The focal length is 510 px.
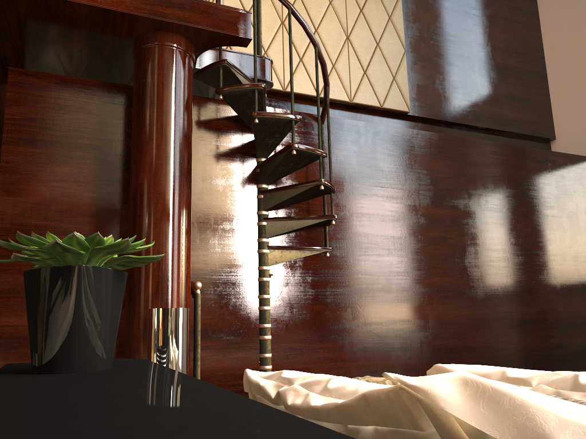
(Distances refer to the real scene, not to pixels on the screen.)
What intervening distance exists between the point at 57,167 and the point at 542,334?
139 inches

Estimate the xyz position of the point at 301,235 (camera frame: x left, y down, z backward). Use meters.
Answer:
(-0.06, 0.10, -3.16)

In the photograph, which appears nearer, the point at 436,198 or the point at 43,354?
the point at 43,354

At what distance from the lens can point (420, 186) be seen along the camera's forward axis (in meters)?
3.63

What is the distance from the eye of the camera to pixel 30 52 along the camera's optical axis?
278 centimetres

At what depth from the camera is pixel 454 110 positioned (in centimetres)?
472

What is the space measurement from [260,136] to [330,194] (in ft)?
1.80

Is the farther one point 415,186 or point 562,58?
point 562,58

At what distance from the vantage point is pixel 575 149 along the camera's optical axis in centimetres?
503

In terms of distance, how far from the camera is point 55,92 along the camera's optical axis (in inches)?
107

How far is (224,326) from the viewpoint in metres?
2.85

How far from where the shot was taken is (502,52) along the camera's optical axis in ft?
16.9

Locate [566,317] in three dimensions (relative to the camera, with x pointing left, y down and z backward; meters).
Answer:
(-2.14, 0.77, -3.98)

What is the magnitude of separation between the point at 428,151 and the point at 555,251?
1.39 meters

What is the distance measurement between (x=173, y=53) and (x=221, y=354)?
164cm

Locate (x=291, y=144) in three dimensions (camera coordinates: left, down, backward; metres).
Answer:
(0.01, -0.41, -2.75)

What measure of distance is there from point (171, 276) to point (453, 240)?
2137 millimetres

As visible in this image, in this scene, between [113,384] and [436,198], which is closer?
[113,384]

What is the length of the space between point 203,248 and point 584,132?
4.06m

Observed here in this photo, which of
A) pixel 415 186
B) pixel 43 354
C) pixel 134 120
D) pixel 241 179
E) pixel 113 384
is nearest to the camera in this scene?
pixel 113 384

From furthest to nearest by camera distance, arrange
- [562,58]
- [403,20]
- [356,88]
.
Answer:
1. [562,58]
2. [403,20]
3. [356,88]

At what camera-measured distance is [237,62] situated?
10.3 feet

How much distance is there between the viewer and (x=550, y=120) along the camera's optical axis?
526 centimetres
